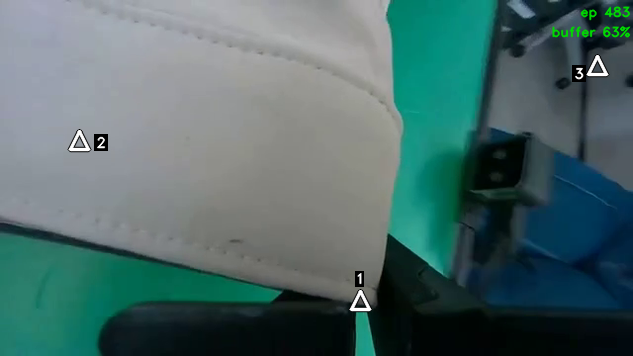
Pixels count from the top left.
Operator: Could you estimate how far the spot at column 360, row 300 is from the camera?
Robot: From the lens, the spot at column 360, row 300 is about 6.6 centimetres away.
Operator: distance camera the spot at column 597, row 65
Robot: The camera sees the spot at column 597, row 65 at a depth of 219.1 centimetres.
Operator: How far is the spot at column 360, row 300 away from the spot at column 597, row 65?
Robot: The distance of the spot at column 360, row 300 from the spot at column 597, row 65 is about 298.0 centimetres.
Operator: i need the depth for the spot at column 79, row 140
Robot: The z-distance from the camera to the spot at column 79, row 140 is 6.1 centimetres.
